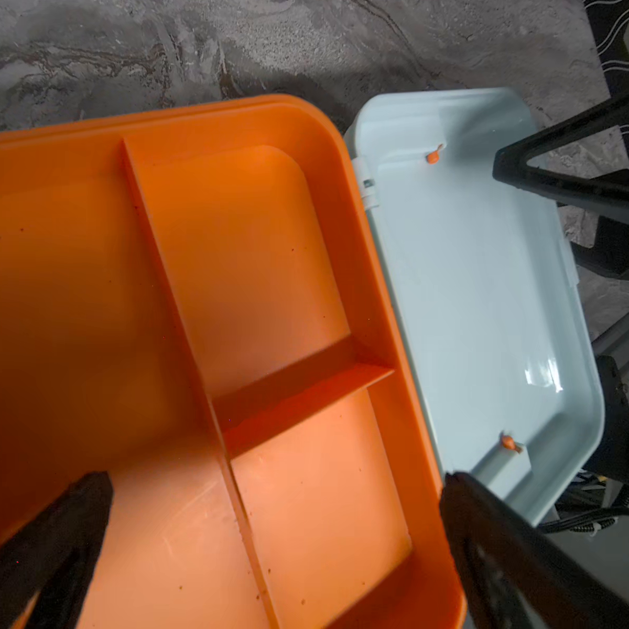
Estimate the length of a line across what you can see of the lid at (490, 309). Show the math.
Actual size ≈ 22.1 cm
Edge pixels: (428, 92), (548, 509)
Size in pixels = √((548 - 428)² + (509 - 92)²) = 434 px
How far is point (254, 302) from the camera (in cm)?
14.7
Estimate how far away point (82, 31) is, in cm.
22.5
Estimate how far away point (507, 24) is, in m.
0.374
